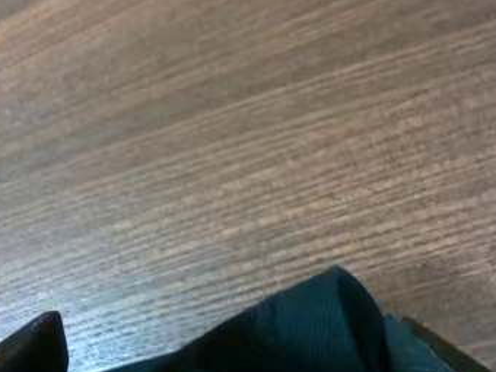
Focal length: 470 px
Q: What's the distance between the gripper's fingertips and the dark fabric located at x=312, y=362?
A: About 1.7 cm.
